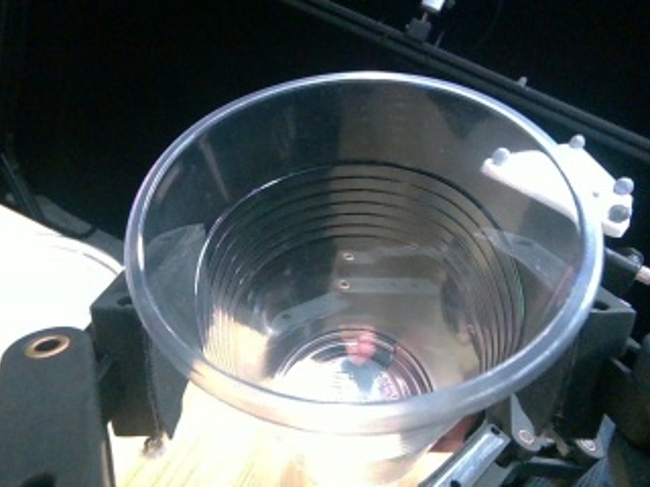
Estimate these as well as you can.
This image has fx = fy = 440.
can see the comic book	no
the point at (586, 70) observed depth	39.0 inches
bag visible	no
cup in frame	yes
camera depth of the point at (427, 136)	4.1 inches
